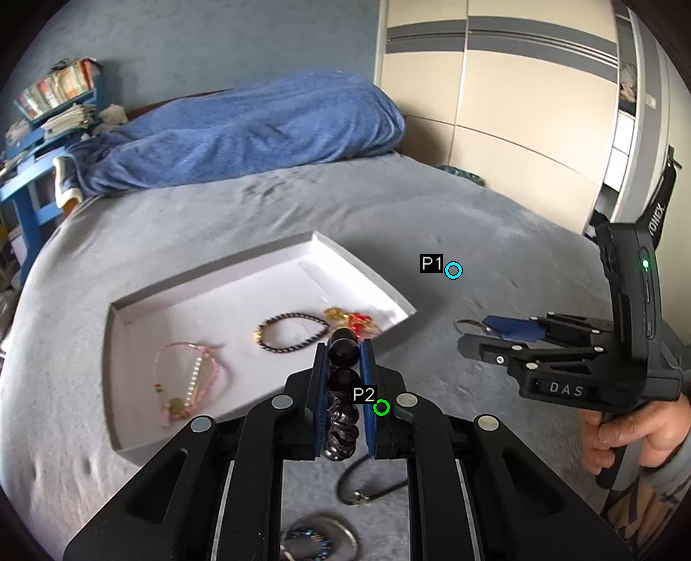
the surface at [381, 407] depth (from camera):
2.9 in
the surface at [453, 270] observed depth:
14.7 in
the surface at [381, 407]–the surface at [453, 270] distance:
13.3 in
